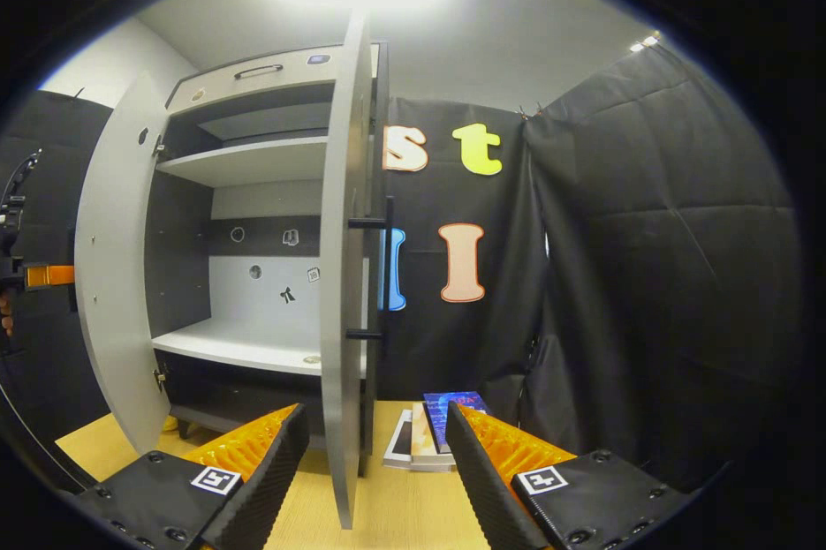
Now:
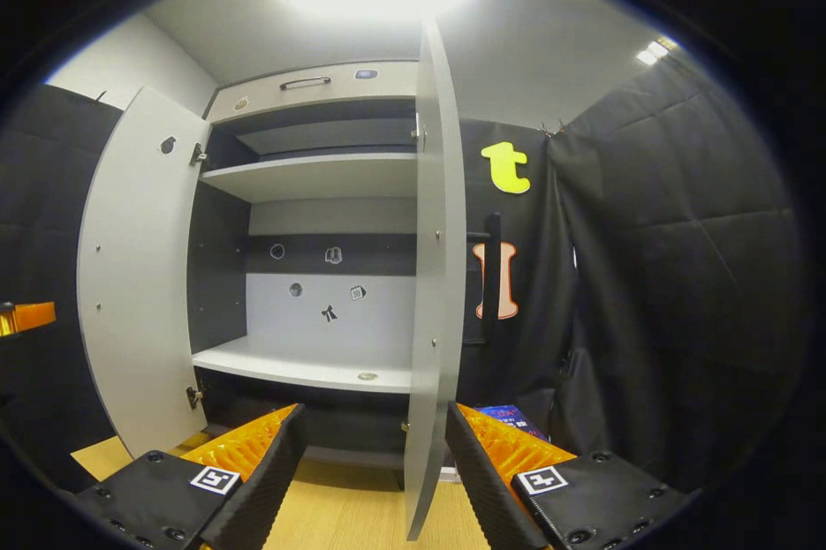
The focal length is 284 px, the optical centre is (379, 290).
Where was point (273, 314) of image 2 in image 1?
[234, 297]
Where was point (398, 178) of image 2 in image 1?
hidden
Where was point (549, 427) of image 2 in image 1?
[518, 417]
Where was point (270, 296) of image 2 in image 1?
[232, 278]
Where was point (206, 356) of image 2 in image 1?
[166, 339]
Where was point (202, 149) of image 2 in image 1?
[161, 140]
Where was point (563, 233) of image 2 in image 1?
[535, 216]
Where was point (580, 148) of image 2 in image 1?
[556, 131]
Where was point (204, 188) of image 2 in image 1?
[162, 177]
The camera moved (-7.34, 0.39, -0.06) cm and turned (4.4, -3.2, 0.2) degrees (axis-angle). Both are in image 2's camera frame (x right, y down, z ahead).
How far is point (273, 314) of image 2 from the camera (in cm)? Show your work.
Match in image 1: (234, 297)
Lens distortion: too large to triangulate
Estimated depth ~ 76.8 cm
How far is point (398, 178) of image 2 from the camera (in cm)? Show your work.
Match in image 1: hidden, so can't triangulate
Estimated depth ~ 54.5 cm
